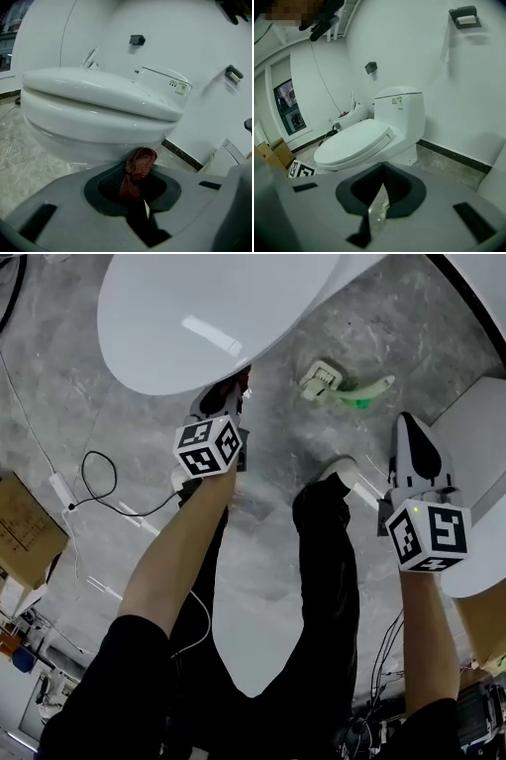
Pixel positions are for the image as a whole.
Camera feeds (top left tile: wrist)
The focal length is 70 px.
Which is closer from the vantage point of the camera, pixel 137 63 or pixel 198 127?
pixel 198 127

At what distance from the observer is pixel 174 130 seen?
0.71m

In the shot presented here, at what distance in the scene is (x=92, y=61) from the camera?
721mm

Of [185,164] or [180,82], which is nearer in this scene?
[180,82]

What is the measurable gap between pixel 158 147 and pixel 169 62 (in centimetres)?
93.2

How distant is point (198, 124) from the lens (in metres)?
0.56

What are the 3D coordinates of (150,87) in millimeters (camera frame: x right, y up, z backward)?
(162, 256, -440)

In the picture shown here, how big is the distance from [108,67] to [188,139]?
1514 millimetres

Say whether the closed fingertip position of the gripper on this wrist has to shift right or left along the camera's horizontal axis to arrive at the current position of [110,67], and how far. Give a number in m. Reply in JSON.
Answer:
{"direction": "left", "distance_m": 0.256}

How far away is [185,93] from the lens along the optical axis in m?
0.33

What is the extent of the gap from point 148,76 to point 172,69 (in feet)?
1.36

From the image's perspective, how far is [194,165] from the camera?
0.63 meters

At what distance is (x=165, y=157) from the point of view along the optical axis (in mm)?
661

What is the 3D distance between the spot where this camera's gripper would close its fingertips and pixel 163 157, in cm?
69.8

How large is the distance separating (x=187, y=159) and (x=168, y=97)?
78.2 cm

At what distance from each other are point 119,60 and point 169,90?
959mm

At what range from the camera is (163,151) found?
0.73 m

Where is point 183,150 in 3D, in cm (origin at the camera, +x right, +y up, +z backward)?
(65.5, -28.1, -69.0)

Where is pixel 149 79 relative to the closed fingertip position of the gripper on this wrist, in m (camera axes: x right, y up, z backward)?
(0.142, 0.367, -0.328)

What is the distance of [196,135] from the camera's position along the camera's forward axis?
1.913 ft

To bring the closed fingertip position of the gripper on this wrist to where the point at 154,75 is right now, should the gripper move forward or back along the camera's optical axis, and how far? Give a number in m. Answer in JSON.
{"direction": "forward", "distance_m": 0.309}

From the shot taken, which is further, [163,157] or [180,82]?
[163,157]

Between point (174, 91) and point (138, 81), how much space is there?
0.25 metres

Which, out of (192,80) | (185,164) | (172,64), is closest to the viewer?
(192,80)

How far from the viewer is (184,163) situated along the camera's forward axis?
662 mm

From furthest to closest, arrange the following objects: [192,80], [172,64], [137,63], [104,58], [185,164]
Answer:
[104,58], [137,63], [185,164], [172,64], [192,80]

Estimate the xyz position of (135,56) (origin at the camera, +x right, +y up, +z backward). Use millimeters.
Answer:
(113, 880, -732)
